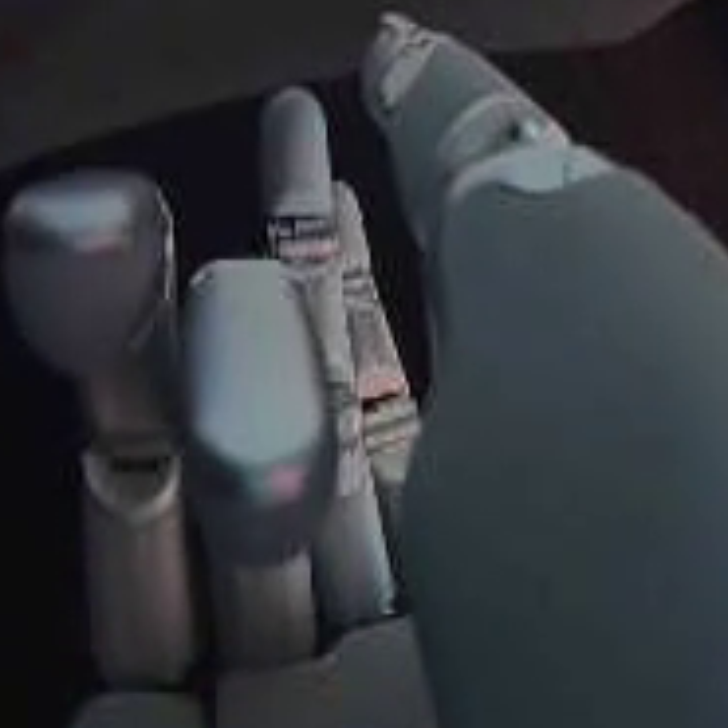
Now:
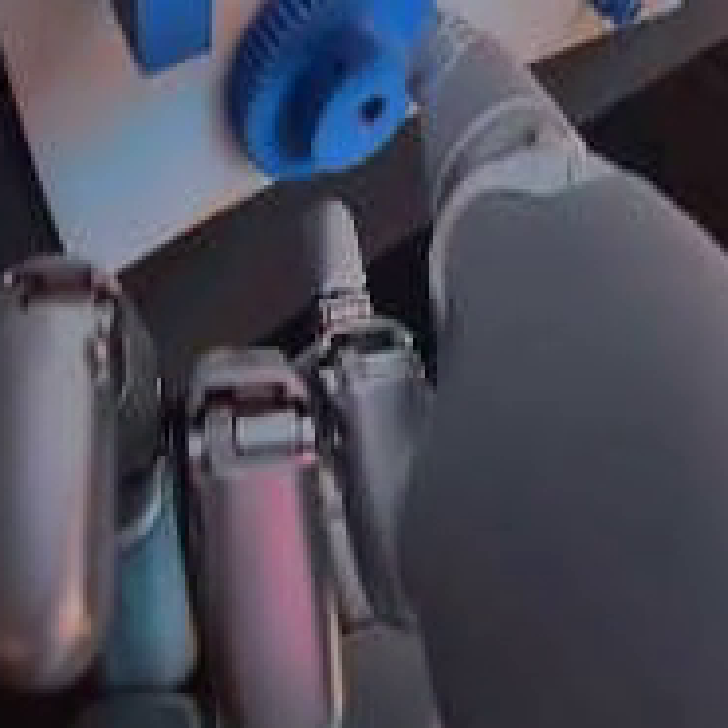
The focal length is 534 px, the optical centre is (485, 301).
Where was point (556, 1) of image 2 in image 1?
out of view
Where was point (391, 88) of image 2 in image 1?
out of view
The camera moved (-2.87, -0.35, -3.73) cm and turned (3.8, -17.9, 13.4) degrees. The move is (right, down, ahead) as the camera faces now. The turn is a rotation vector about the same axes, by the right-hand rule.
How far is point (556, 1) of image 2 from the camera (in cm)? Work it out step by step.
Same point in image 1: out of view, so can't triangulate
Estimated depth ≈ 22.2 cm
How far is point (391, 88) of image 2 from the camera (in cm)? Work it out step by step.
Same point in image 1: out of view, so can't triangulate
Estimated depth ≈ 13.3 cm
